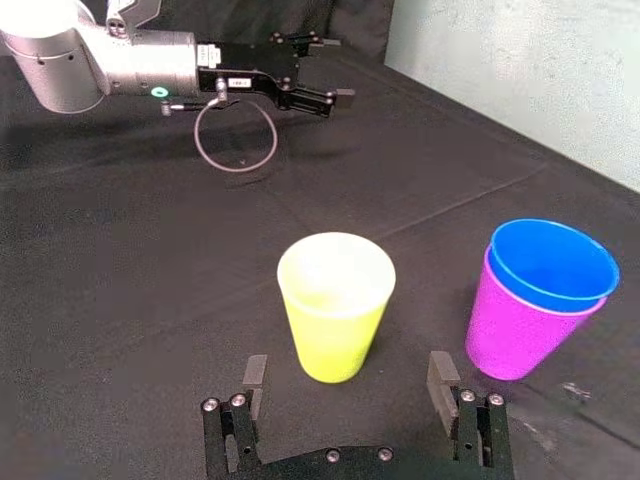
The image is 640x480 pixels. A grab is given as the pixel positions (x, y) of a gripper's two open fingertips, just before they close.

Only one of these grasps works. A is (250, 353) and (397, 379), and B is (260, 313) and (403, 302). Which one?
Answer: B

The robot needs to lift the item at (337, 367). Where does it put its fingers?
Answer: [[262, 300], [404, 311]]

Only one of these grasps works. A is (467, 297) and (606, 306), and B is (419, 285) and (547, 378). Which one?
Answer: A

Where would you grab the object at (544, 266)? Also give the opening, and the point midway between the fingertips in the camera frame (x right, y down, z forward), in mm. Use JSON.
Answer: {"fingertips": [[465, 257], [611, 331]], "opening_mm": 86, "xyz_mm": [123, 27, 231]}

